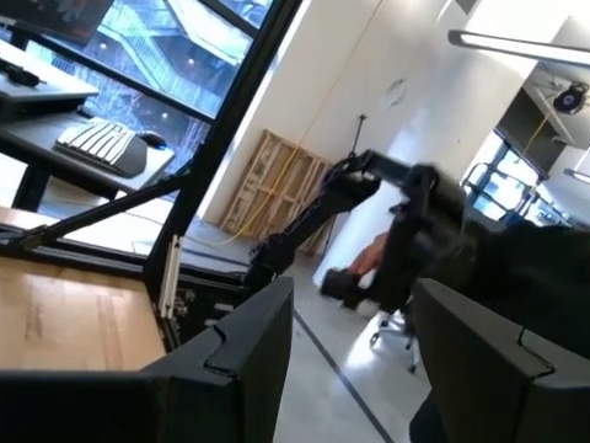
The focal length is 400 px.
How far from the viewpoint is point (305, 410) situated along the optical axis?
6.849ft

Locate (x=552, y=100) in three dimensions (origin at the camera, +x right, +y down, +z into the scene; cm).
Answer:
(308.9, -145.3, 459.3)

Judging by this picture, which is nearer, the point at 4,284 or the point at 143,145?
the point at 4,284

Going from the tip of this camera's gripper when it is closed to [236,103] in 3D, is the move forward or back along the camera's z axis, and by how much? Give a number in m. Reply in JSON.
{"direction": "forward", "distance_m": 0.602}

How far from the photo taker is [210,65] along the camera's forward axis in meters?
3.426

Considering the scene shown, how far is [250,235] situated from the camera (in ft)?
13.036

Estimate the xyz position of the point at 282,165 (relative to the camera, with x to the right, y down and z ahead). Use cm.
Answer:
(-11.7, -52.4, 376.6)

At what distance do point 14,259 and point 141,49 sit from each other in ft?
9.746

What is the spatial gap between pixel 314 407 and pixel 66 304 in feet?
5.953

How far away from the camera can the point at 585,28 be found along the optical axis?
3168 mm

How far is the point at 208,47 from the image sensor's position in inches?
132.44

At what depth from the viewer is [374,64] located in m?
3.436

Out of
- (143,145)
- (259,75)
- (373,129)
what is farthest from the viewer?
(373,129)

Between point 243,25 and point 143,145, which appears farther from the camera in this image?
point 243,25

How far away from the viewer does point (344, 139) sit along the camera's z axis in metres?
3.654

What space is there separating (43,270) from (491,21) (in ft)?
11.874

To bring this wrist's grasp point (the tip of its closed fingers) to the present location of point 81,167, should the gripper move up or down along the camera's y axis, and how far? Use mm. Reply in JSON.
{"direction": "up", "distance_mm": 147}

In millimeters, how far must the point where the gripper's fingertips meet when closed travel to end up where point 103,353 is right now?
571

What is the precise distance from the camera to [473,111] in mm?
3326

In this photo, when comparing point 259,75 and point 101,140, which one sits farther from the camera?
point 101,140

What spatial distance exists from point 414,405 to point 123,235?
2.500m

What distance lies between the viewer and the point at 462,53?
3327 mm

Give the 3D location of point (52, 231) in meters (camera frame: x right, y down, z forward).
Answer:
(-0.406, 0.018, 0.685)

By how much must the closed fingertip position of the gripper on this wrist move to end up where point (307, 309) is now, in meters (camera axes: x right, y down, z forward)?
(0.093, 0.703, 3.156)

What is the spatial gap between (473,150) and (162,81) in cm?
268.2

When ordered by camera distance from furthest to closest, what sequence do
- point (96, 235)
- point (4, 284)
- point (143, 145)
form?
point (143, 145)
point (96, 235)
point (4, 284)

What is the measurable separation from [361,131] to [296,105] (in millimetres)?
650
